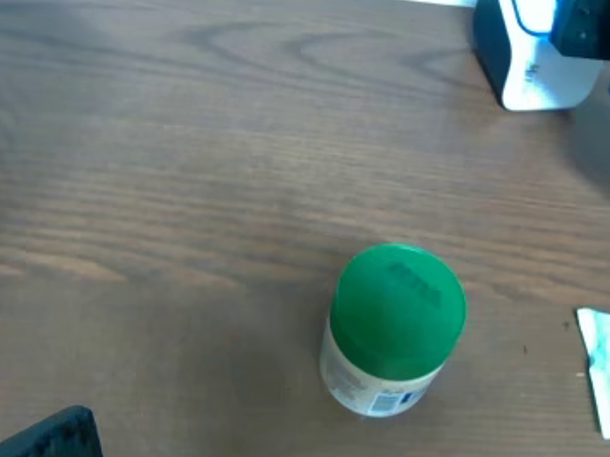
From the lens, the round green lid at 399,301 is about 10.6 inches away.
The round green lid at 399,301 is roughly 2.5 inches across.
